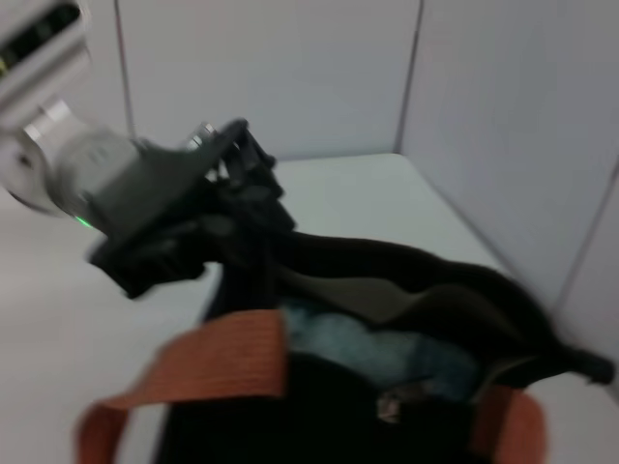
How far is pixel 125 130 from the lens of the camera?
797mm

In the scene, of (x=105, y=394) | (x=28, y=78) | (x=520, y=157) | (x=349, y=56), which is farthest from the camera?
(x=349, y=56)

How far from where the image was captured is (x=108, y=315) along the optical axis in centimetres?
58.6

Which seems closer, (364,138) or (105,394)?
(105,394)

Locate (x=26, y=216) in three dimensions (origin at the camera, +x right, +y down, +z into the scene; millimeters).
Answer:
(-355, -21, 726)

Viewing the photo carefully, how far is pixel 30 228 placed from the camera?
0.70 meters

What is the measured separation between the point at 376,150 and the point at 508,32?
1.032 ft

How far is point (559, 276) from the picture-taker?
0.63m

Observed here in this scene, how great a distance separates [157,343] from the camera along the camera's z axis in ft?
1.83

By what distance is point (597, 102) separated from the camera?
0.54 metres

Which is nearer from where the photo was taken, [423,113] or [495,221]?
[495,221]

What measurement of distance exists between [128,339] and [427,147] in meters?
0.51

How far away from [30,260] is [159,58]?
0.975ft

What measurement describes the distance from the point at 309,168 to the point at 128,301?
1.194 ft

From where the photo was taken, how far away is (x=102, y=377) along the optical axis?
51.9cm

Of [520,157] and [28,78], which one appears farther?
[520,157]

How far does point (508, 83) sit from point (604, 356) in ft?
1.01

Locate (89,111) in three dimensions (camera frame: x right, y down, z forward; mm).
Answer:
(-295, -159, 768)

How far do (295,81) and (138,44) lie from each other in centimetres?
21.3

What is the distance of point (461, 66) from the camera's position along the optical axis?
74.8 centimetres

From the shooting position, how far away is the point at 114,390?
50.8cm

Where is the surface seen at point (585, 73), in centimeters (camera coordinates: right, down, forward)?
(25.1, -14.9, 55.2)

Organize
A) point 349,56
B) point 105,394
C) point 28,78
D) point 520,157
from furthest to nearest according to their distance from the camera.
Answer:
point 349,56
point 520,157
point 105,394
point 28,78
